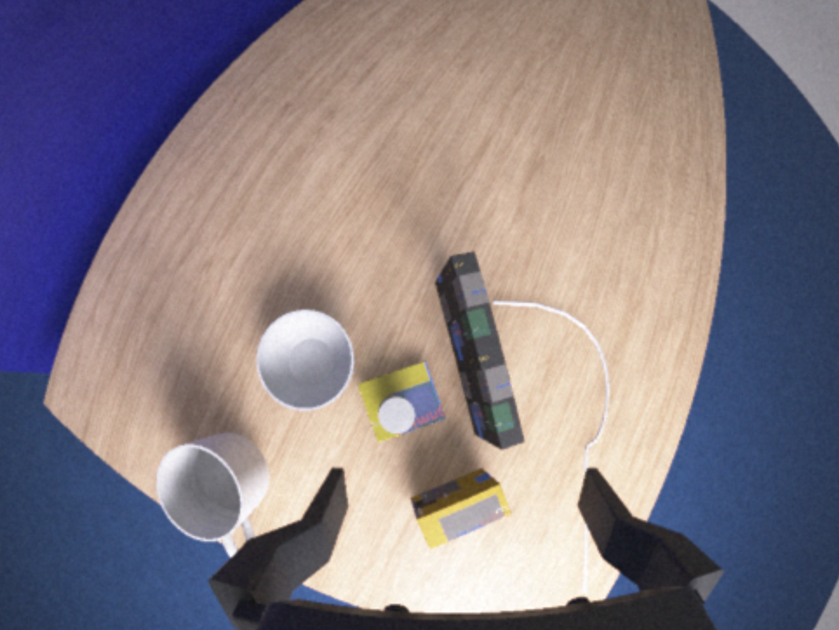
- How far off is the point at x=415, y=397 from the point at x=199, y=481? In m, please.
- ~0.232 metres
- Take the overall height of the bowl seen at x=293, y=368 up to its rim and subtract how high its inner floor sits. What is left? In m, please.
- ~0.035 metres
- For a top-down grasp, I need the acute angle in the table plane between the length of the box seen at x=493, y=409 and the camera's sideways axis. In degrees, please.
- ~75 degrees
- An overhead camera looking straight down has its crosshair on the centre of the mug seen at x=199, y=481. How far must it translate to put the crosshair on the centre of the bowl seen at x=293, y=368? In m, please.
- ~0.137 metres
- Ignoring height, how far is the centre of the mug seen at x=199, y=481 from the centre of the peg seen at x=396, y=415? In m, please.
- ~0.173 metres
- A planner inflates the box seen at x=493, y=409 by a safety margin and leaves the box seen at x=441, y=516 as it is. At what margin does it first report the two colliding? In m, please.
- ~0.034 metres
